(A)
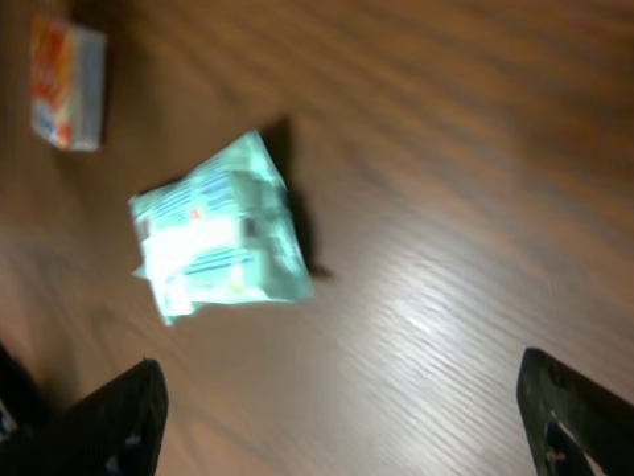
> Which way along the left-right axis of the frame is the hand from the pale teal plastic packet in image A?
right
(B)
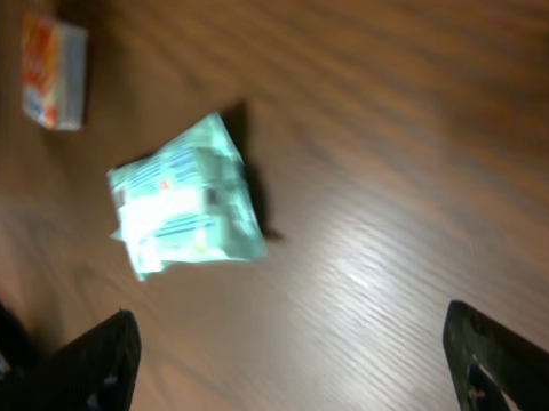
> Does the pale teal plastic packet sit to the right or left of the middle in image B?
left
